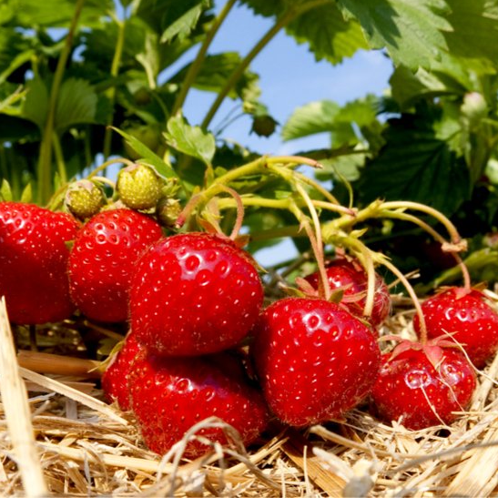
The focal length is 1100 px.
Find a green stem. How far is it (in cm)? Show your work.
Position in the image: (113, 76)
Opposite edges: (104, 159), (124, 17)
Size in the image = sqrt((124 - 104)^2 + (159 - 17)^2) = 143 px
Physical size: about 5.7 cm
Distance = focal length * physical size / size in the image = 1100 * 5.7 / 143 = 43.8 cm
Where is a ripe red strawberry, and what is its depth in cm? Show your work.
Position in the image: (192, 400)
Opposite edges: (132, 392), (267, 411)
Size in the image = sqrt((267 - 132)^2 + (411 - 392)^2) = 136 px
Physical size: about 3.3 cm
Distance = focal length * physical size / size in the image = 1100 * 3.3 / 136 = 26.7 cm
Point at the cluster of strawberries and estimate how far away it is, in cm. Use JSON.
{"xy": [222, 323], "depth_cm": 26.2}
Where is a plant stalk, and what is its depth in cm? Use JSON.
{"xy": [204, 49], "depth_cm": 38.1}
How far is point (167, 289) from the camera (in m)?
0.263
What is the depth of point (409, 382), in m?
0.295
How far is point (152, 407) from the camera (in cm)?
27.0
